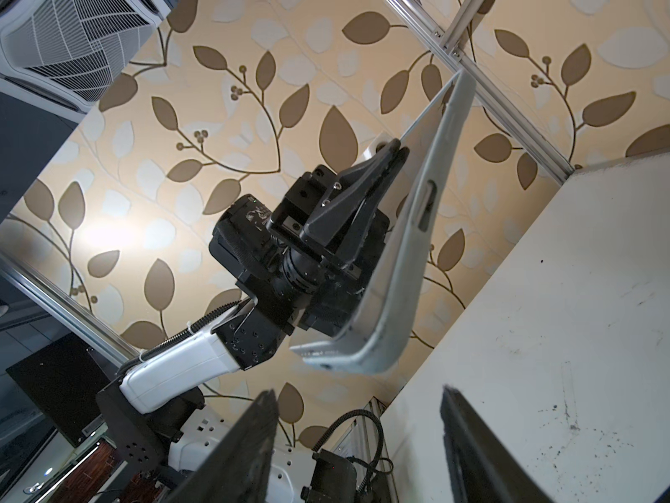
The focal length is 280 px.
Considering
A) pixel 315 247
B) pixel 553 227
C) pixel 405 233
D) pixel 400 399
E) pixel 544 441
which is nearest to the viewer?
pixel 405 233

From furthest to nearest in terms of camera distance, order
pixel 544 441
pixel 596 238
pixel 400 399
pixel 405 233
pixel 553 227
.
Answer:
1. pixel 400 399
2. pixel 553 227
3. pixel 596 238
4. pixel 544 441
5. pixel 405 233

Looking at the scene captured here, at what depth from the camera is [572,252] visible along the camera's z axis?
463mm

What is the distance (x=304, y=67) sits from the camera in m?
0.658

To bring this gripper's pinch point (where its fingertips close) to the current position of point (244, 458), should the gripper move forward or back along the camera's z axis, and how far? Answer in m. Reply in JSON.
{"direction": "back", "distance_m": 0.020}

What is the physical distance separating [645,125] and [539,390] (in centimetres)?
47.9

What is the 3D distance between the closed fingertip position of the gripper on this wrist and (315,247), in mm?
143

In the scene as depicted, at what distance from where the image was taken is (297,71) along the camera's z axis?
0.659m

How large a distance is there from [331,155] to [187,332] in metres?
0.471

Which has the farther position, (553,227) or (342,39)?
(342,39)

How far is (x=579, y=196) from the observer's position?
0.542 metres

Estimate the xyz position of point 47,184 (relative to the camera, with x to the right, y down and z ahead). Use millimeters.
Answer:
(-631, -139, 668)

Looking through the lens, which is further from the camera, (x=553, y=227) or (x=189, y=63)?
(x=189, y=63)

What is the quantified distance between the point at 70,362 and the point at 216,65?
755 millimetres

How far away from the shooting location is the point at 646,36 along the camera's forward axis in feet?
1.204

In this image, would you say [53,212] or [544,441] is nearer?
[544,441]

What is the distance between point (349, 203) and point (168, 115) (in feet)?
2.132

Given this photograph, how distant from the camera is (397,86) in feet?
2.189

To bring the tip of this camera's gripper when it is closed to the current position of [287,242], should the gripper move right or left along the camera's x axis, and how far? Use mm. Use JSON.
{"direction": "left", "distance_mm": 46}

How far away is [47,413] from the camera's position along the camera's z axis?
67.2 cm

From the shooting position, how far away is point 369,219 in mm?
205

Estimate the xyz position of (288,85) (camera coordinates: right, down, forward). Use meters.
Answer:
(-0.105, -0.362, 0.661)

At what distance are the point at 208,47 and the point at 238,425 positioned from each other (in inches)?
30.79

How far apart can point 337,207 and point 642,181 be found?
1.857 ft

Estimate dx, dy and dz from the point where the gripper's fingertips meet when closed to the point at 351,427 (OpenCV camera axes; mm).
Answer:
(38, 371, 632)

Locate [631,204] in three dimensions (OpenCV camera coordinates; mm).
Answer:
(485, -71, 423)

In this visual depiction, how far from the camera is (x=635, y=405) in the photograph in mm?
267
